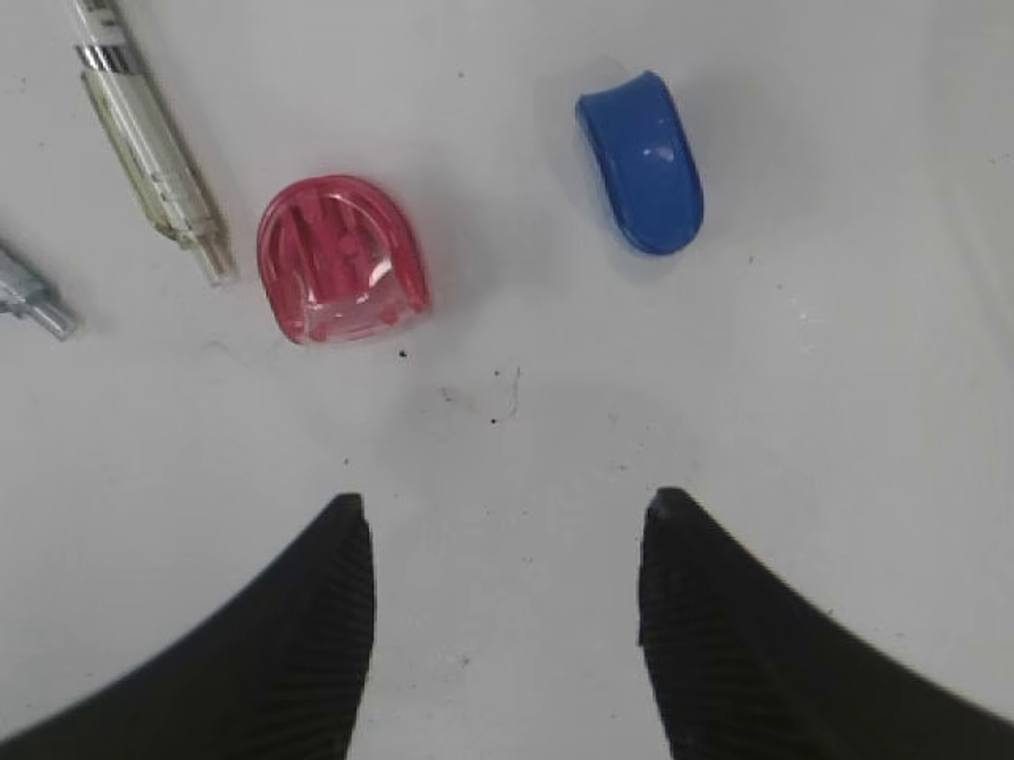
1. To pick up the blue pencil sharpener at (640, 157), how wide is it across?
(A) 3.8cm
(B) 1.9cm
(B)
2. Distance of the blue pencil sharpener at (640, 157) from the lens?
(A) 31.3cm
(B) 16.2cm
(B)
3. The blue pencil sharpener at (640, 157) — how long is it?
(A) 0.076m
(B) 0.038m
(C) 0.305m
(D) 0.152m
(B)
